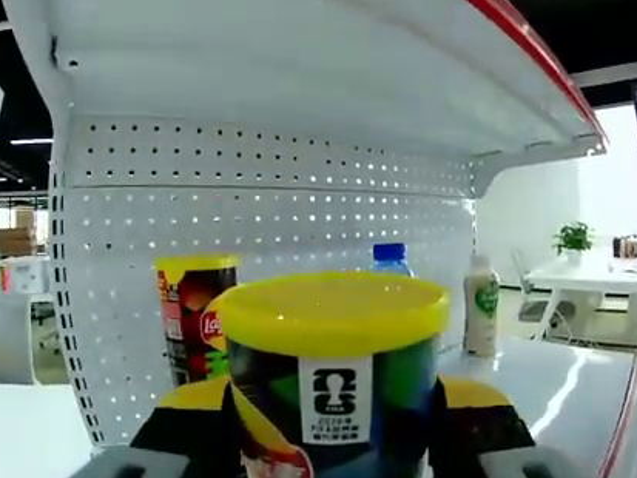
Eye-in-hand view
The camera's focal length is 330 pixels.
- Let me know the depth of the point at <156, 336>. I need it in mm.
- Roughly 309 mm from the viewpoint.
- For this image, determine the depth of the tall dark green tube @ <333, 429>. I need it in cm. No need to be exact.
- The camera is 7 cm from the tall dark green tube @ <333, 429>.
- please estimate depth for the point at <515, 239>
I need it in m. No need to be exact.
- About 4.16 m.
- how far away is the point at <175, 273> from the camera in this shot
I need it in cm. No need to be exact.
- About 22 cm.
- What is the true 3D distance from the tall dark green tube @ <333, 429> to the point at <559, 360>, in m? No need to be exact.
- Looks like 0.54 m.
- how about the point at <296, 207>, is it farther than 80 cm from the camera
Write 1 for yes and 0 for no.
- 0
